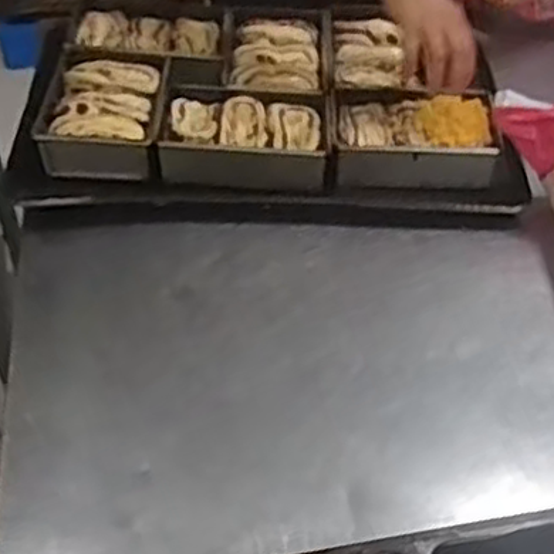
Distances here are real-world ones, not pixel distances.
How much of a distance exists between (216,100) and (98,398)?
1.374ft

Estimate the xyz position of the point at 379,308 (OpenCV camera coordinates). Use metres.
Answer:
(0.105, 0.033, 0.881)

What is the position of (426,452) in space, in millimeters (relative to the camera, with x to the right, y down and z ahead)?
(134, 157, 762)

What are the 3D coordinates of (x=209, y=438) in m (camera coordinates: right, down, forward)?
(-0.058, 0.142, 0.762)

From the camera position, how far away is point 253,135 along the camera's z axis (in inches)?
40.48

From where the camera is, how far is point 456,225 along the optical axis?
3.350 feet

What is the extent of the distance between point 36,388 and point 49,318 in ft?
0.29

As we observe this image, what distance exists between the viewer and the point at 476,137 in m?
1.01

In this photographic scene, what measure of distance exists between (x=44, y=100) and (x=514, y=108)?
537mm

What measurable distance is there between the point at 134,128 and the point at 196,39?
19.3cm

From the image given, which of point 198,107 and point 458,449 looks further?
point 198,107

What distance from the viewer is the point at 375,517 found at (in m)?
0.72

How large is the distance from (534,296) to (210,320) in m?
0.34

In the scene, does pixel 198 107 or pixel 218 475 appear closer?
pixel 218 475

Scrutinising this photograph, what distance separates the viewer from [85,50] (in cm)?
115.3

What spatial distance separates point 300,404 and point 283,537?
124 millimetres

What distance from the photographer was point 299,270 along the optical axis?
943 millimetres

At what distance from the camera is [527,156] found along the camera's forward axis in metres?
1.02

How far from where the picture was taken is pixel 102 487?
73.3 centimetres

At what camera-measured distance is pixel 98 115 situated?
3.395 ft
